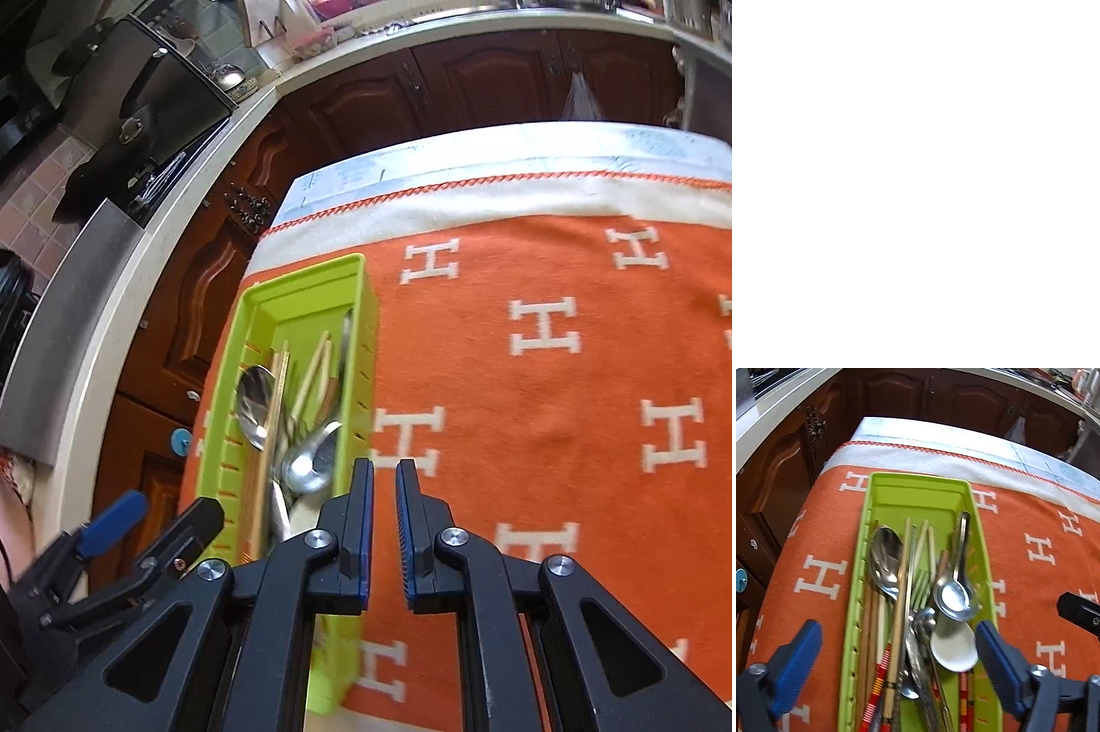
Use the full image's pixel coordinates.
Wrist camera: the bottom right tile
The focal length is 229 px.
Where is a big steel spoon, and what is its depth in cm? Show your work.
Position in the image: (886, 556)
Edges: (882, 590), (887, 527)
Size in the image = sqrt((887 - 882)^2 + (590 - 527)^2) = 63 px
Physical size: about 6.2 cm
Distance from the camera = focal length * physical size / size in the image = 229 * 6.2 / 63 = 22.5 cm
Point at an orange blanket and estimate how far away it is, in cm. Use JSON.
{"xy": [1045, 549], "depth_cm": 26.9}
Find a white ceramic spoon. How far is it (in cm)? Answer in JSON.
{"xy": [952, 647], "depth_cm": 18.1}
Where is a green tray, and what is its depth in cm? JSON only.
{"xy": [966, 504], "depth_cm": 25.4}
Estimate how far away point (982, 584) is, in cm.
19.5
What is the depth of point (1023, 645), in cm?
20.3
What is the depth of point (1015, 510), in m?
0.301
